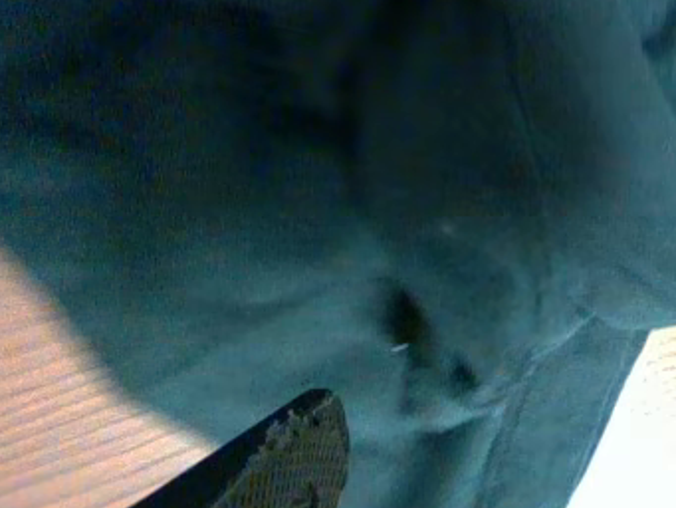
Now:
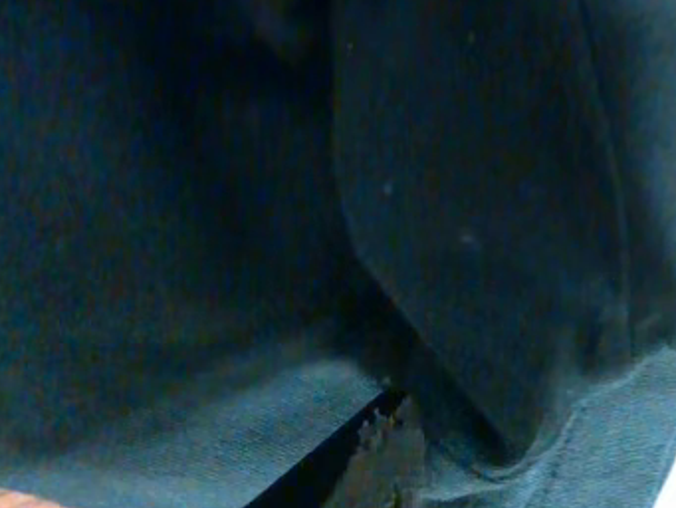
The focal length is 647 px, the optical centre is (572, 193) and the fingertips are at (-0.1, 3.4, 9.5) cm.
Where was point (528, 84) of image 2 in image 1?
[482, 124]
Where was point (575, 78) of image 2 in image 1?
[511, 122]
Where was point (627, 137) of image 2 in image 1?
[548, 157]
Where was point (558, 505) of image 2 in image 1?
[521, 441]
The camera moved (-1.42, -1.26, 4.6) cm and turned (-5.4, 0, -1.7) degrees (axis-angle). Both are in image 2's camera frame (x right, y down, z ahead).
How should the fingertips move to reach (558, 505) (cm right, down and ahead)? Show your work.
Same point in image 1: (521, 441)
Lens distortion: small
With the camera's turn undone = (521, 441) rotated by (5.4, 0, 1.7) degrees = (516, 372)
Parallax in y = 372 - 505 = -133 px
Pixels from centre = 372 - 193 = 179 px
Depth = (focal length * move down - pixels from centre * move ahead) / parallax = (647 * (-1.26) - 179 * 4.6) / (-133) = (-815.22 - 823.4) / (-133) = -1638.62 / (-133) = 12.3 cm
Right of the camera = (x - centre x) * depth / focal length = (558 - 572) * 12.3 / 647 = -0.3 cm
Down from the camera = (y - centre y) * depth / focal length = (505 - 193) * 12.3 / 647 = 5.9 cm
From the fingertips = (right, down, depth) - fingertips = (-0.3, 5.9, 12.3) - (-0.1, 3.4, 9.5) = (-0.2, 2.5, 2.8) cm
Would closing now pinch that exact spot? no
